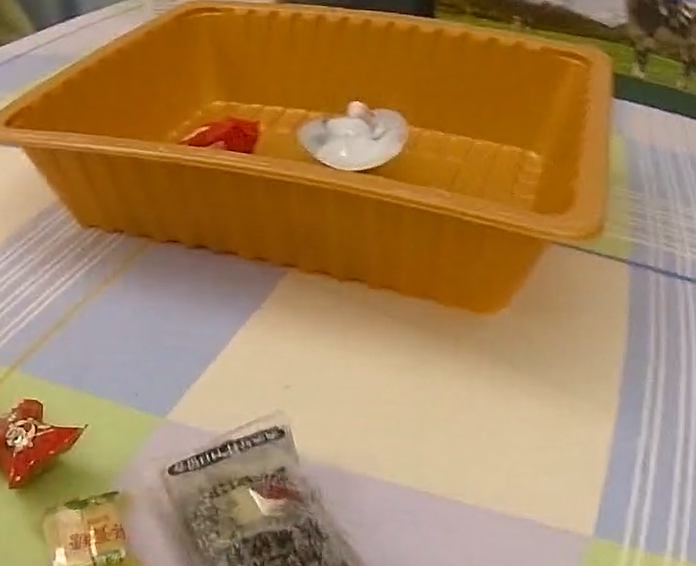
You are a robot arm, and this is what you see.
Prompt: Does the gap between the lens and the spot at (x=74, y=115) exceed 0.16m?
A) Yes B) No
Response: A) Yes

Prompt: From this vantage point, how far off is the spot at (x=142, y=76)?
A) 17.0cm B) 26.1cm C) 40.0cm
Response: C) 40.0cm

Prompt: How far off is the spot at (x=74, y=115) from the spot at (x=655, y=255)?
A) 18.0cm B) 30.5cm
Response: B) 30.5cm

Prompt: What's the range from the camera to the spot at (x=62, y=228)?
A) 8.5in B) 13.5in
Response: B) 13.5in

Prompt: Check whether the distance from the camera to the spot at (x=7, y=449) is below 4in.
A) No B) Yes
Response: A) No

